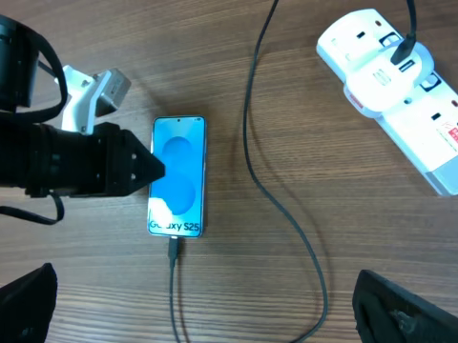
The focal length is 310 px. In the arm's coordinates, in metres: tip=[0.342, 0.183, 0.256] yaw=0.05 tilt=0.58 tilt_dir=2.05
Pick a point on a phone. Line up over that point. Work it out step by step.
Phone: at (175, 219)
Going straight down, the gripper lands at: (268, 221)
Error right in the image ≈ -0.110 m
Error up in the image ≈ 0.001 m
Image right, in the arm's axes = (cos(yaw), sin(yaw)) = (cos(0.05), sin(0.05)) = (0.999, 0.050)
Image up, in the arm's axes = (-sin(yaw), cos(yaw)) = (-0.050, 0.999)
Move = error right × image right + error up × image up = -0.110 × (0.999, 0.050) + 0.001 × (-0.050, 0.999) = (-0.110, -0.005) m
Target = tip + move = (0.342, 0.183) + (-0.110, -0.005) = (0.232, 0.178) m
Length of the move = √((-0.110)² + (-0.005)²) = 0.110 m
Already lined up (within 0.02 m)? 0.110 ≥ 0.02, so no
